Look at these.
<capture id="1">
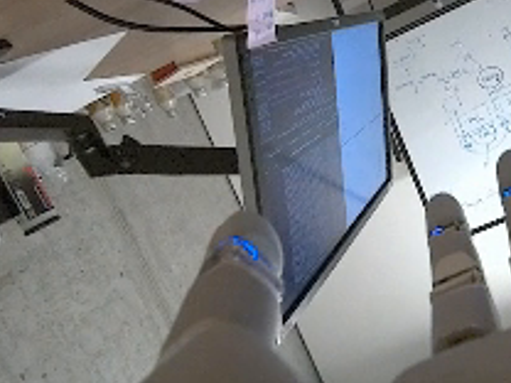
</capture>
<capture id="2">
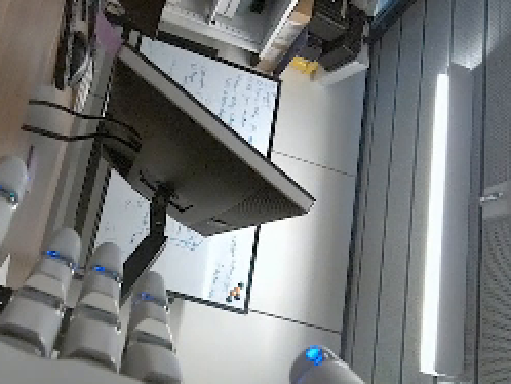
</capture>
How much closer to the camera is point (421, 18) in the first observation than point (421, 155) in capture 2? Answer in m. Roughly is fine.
0.5
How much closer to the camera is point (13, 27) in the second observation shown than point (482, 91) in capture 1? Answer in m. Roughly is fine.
1.5
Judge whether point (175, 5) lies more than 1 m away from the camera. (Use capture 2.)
Yes
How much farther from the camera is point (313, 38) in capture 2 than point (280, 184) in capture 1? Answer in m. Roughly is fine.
2.0
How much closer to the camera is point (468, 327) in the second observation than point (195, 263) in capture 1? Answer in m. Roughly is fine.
0.3
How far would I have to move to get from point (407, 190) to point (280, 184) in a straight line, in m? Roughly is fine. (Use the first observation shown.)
1.7
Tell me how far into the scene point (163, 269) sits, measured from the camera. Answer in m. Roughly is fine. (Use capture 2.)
2.1
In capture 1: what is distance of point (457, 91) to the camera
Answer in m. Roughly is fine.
1.9
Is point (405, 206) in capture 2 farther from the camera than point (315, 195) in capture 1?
Yes
